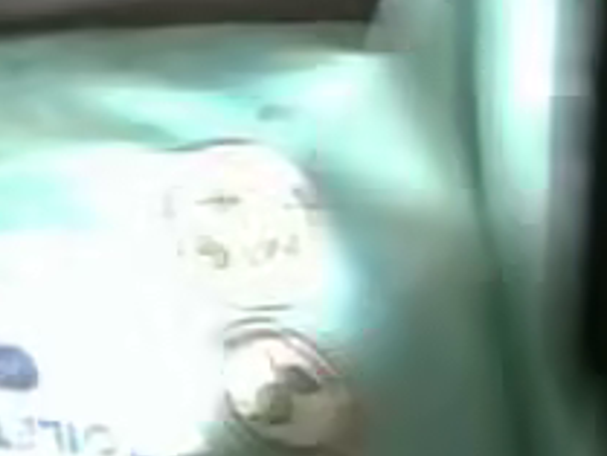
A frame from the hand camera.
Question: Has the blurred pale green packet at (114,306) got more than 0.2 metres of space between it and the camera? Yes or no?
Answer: No

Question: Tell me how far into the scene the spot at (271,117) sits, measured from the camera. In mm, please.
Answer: 78 millimetres

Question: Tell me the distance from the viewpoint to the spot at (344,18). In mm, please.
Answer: 92 millimetres

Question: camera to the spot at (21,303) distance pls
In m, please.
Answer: 0.094 metres

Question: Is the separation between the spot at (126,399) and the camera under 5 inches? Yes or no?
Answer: Yes

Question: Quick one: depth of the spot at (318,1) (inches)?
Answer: 3.6 inches

